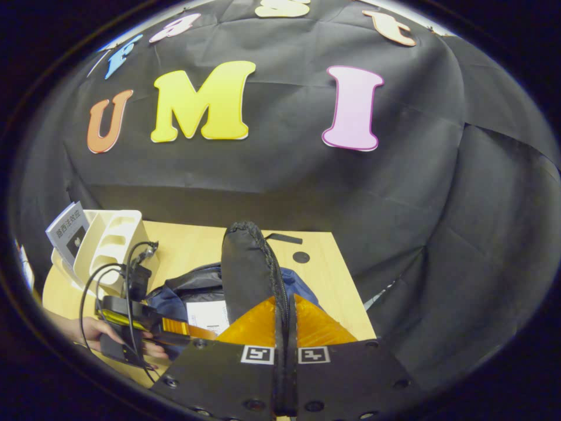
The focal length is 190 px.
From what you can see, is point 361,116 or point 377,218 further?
point 377,218

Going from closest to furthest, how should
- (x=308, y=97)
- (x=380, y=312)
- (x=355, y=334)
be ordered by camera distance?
(x=355, y=334) → (x=308, y=97) → (x=380, y=312)

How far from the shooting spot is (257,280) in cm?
15.6

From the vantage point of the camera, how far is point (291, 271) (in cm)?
48.8

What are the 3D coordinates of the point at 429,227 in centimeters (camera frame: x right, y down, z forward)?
(61.4, 6.2, 62.1)

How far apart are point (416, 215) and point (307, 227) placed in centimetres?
43.9

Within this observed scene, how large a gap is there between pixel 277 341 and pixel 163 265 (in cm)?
59.6

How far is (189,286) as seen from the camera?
39.1cm

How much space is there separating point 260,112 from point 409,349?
126.1 cm

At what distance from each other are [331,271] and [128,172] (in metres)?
0.872

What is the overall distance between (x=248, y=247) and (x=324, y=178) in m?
0.467

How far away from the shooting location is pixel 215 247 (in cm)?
62.9

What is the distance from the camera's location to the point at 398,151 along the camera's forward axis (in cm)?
51.6

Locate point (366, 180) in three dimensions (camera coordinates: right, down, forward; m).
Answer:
(0.279, -0.117, 0.578)

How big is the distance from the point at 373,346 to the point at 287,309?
2.61 inches

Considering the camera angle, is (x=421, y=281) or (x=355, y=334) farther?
(x=421, y=281)

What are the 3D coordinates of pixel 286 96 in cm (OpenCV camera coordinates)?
(1.6, -37.3, 46.1)

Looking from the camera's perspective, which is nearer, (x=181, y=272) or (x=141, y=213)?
(x=181, y=272)

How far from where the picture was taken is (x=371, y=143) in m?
0.508

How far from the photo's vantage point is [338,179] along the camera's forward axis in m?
0.586

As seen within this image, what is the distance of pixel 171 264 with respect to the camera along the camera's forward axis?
52.6cm

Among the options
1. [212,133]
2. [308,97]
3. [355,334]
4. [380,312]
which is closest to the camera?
[355,334]

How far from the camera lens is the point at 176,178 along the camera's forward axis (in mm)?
605
